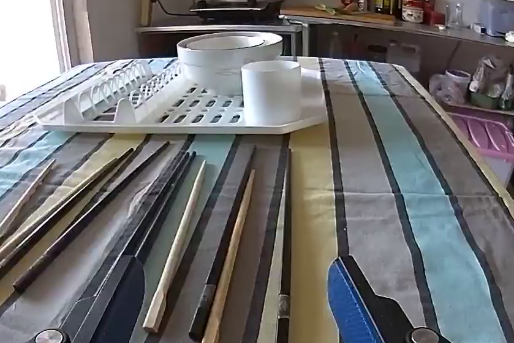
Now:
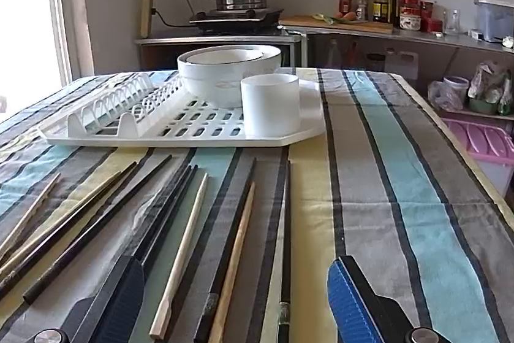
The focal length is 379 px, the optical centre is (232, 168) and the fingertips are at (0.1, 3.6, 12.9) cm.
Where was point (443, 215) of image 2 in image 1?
[448, 207]
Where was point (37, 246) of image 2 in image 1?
[29, 234]
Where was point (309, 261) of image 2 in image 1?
[309, 252]
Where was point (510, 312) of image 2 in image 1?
out of view
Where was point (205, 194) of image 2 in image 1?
[203, 181]
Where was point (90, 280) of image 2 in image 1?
[83, 269]
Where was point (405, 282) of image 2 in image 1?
[409, 275]
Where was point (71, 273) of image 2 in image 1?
[63, 261]
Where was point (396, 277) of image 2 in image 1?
[400, 269]
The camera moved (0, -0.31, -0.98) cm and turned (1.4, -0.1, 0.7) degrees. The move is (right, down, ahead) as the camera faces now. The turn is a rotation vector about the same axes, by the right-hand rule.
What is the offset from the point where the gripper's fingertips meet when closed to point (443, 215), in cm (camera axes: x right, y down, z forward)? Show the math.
Match in image 1: (448, 207)
Lens distortion: too large to triangulate
Depth by eye ~ 28.8 cm
Right of the camera ~ 18.2 cm
Down from the camera ~ 4.0 cm
Offset = (right, down, depth) - fingertips = (18.2, 4.0, 28.8) - (0.1, 3.6, 12.9) = (18.1, 0.4, 15.9) cm
Between the fingers? no
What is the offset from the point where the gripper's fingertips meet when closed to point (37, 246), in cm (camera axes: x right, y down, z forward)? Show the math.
Match in image 1: (29, 234)
Lens distortion: too large to triangulate
Depth by eye ~ 27.1 cm
Right of the camera ~ -15.7 cm
Down from the camera ~ 6.3 cm
Offset = (right, down, depth) - fingertips = (-15.7, 6.3, 27.1) - (0.1, 3.6, 12.9) = (-15.8, 2.7, 14.2) cm
Between the fingers? no
